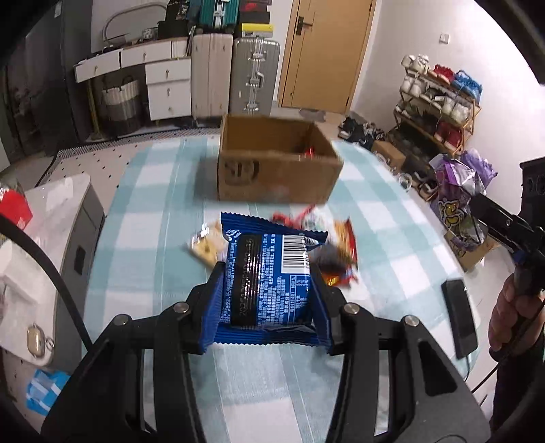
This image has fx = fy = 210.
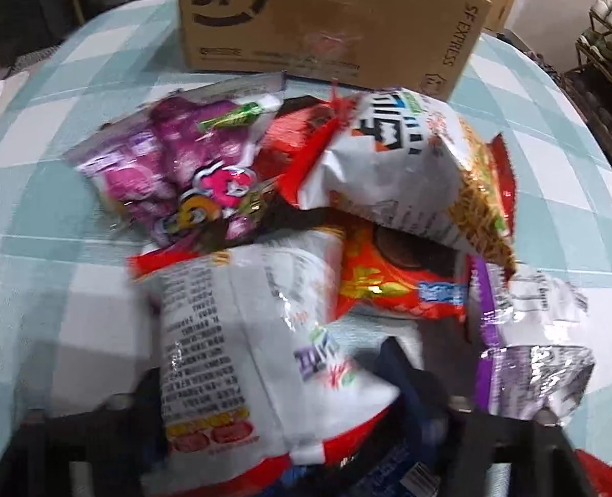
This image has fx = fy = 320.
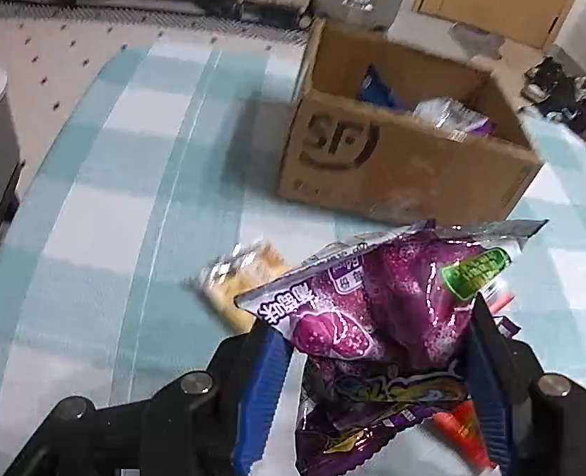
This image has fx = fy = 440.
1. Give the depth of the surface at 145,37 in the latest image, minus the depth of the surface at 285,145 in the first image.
108.2 centimetres.
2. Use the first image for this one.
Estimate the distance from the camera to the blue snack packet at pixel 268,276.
10.8 centimetres.
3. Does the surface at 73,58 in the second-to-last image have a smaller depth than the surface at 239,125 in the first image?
Yep.
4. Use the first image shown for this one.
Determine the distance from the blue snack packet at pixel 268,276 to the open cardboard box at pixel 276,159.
29.0 centimetres.
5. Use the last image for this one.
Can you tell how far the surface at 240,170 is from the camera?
45.0 centimetres.
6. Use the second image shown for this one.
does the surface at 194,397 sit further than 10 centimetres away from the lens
Nope.
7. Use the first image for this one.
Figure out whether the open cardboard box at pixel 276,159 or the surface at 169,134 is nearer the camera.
The open cardboard box at pixel 276,159.
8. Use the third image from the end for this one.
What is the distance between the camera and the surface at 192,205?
42.1 centimetres.
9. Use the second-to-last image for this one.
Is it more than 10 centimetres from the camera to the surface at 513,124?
Yep.
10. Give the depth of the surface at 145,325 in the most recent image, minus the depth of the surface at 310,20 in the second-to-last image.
12.8 centimetres.
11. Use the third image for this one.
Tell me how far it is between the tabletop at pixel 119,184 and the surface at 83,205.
4.4 centimetres.
